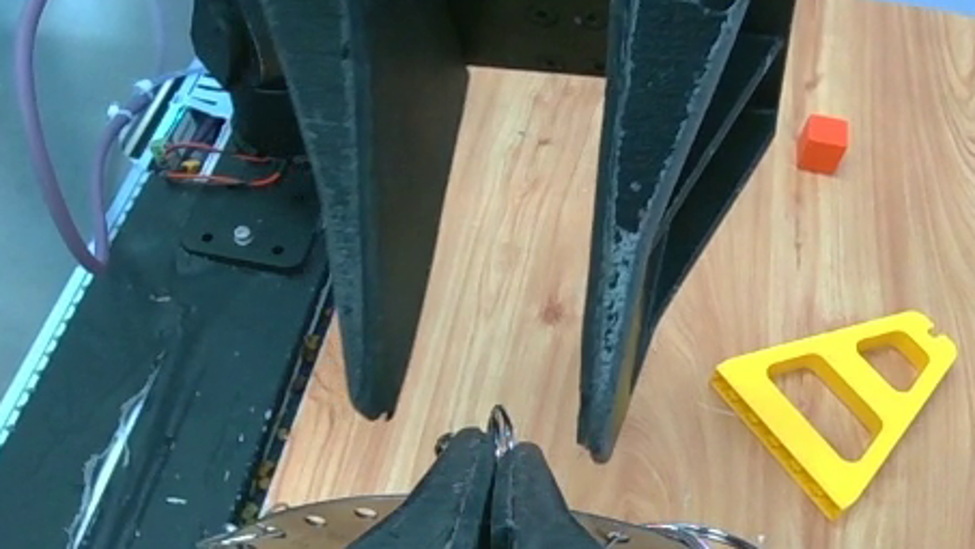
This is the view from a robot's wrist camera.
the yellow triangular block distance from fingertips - 34 cm
